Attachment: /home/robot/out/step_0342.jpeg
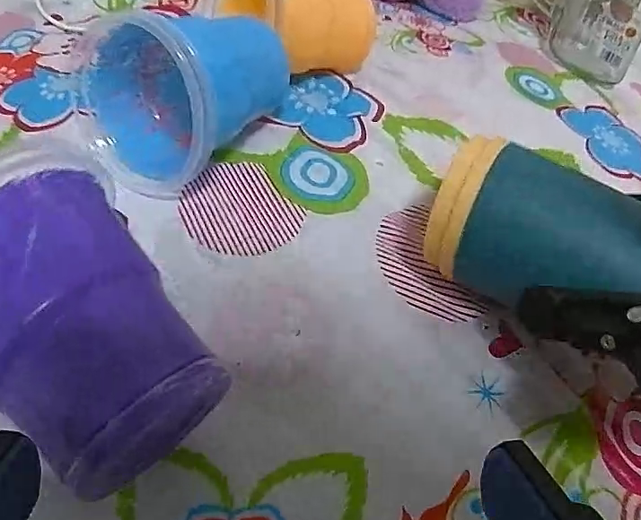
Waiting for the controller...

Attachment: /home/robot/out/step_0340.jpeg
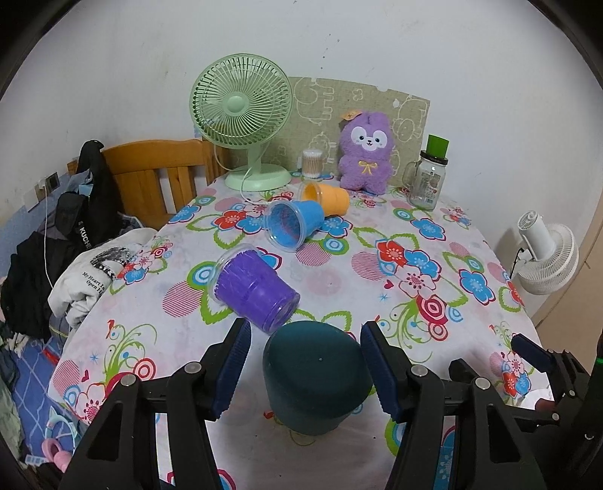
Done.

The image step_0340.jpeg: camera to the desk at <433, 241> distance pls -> 408 mm
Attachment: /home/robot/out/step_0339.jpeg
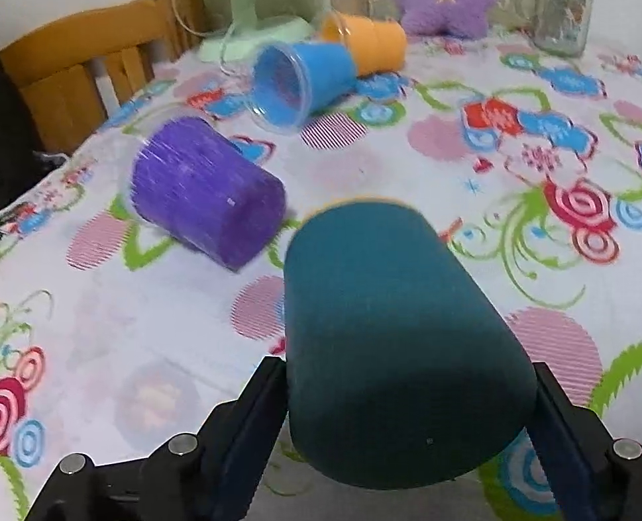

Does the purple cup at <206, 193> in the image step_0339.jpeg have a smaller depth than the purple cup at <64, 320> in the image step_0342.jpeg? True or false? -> false
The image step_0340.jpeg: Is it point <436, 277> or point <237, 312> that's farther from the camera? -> point <436, 277>
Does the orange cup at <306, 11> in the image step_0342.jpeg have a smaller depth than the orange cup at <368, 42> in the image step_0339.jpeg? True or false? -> true
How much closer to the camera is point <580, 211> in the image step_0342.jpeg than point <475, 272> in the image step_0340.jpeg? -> 169 mm
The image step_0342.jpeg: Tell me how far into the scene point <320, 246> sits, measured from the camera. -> 227 mm
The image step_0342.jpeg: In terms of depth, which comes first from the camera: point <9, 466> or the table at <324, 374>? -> point <9, 466>
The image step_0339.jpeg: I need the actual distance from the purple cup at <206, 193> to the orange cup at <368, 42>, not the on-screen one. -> 248 mm
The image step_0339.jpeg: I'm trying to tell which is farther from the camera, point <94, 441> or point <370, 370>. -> point <94, 441>
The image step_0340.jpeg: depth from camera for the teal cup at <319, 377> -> 107 mm
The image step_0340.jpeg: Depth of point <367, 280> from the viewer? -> 316 mm
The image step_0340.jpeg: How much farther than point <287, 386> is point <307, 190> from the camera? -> 323 mm
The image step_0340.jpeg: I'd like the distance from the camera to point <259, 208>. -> 462 mm
